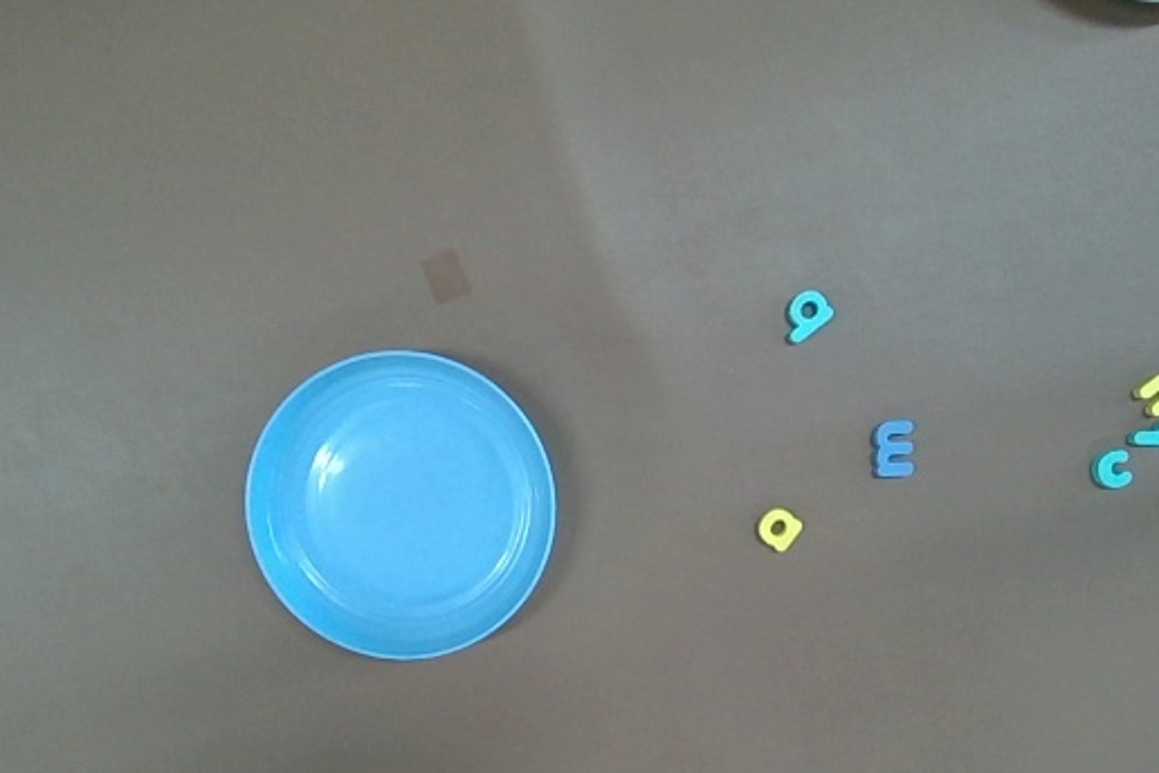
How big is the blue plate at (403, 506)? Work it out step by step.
Physical size ≈ 19.8 cm
Edges: (245, 505), (555, 505)
Size in the image = 555 - 245 = 310 px
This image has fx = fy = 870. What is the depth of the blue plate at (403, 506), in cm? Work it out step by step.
Depth = focal length * physical size / size in the image = 870 * 19.8 / 310 = 55.6 cm
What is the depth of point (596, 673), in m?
0.59
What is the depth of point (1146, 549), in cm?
58.6
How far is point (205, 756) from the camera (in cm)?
59.8
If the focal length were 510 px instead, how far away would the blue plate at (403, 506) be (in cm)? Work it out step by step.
Depth = focal length * physical size / size in the image = 510 * 19.8 / 310 = 32.6 cm
